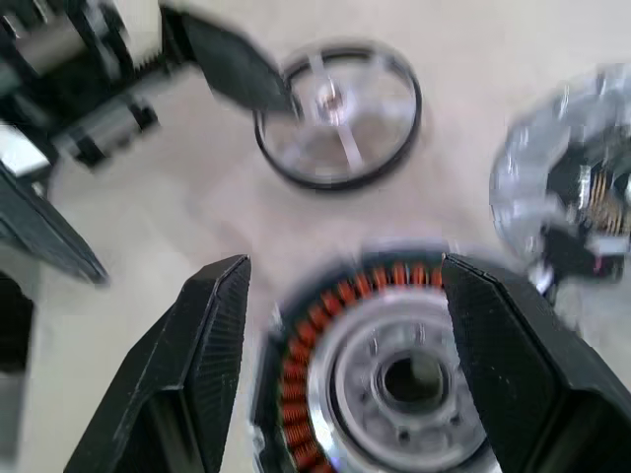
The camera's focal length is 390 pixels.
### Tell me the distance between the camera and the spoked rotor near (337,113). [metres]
0.183

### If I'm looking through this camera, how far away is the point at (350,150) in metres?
0.181

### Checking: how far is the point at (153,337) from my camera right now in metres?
0.066

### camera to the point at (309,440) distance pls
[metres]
0.119

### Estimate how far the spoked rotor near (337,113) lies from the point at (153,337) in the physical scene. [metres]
0.144

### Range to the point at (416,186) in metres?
0.174

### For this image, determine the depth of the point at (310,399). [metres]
0.124

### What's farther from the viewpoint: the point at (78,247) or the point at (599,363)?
point at (78,247)

